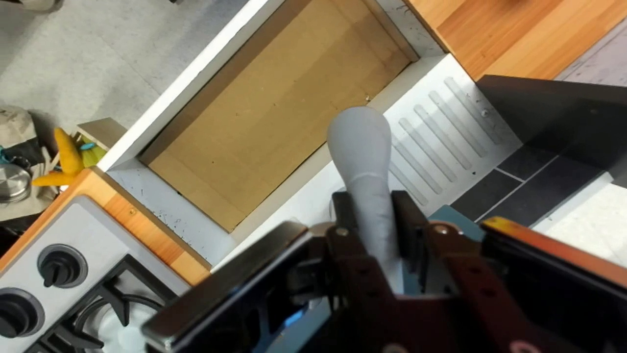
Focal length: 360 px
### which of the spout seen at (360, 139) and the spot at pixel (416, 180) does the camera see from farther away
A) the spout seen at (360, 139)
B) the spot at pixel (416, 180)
B

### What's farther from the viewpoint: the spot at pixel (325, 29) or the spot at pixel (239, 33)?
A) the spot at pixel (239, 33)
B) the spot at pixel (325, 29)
B

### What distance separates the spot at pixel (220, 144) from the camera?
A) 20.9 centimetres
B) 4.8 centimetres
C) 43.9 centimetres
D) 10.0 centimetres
C

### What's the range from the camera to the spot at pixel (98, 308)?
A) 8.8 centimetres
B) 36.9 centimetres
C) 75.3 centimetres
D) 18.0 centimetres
B

